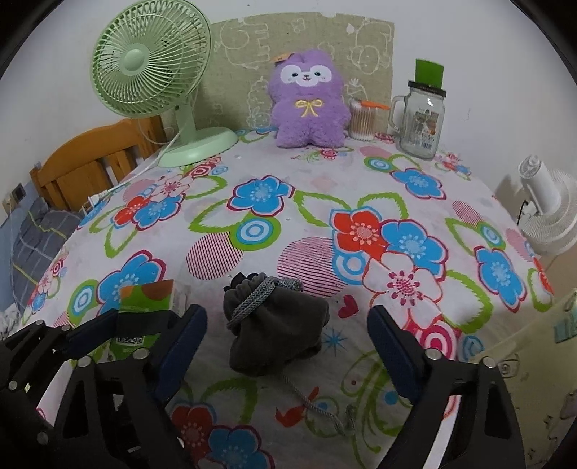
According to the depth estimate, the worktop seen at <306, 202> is 236 mm from the camera.
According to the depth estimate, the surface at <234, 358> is 105 mm from the camera.
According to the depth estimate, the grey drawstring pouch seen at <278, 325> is 108 mm from the camera.
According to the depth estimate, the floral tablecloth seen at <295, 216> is 219 mm from the camera.
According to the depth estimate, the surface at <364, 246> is 186 mm from the camera.
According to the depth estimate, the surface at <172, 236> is 211 mm from the camera.
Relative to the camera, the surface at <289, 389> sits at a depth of 112 mm.
